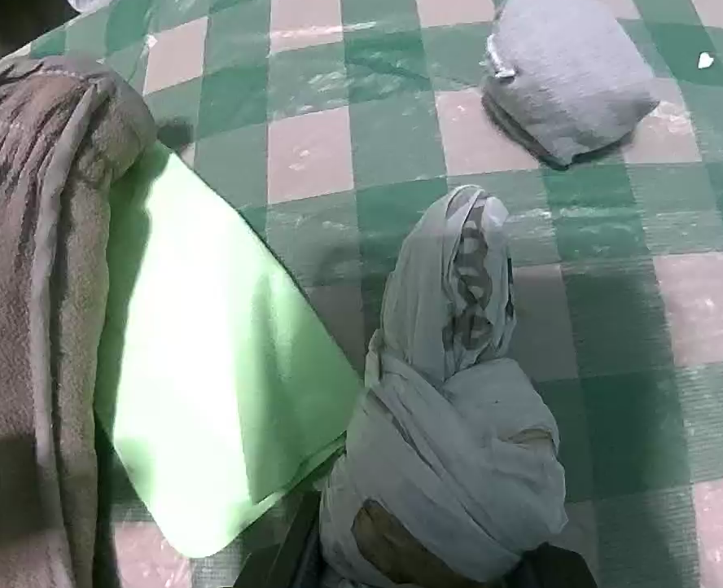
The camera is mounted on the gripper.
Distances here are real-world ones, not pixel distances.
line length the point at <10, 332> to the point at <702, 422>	8 inches
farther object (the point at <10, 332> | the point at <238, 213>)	The point at <238, 213>
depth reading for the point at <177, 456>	6 inches
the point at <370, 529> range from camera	3 inches
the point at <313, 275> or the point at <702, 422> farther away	The point at <313, 275>
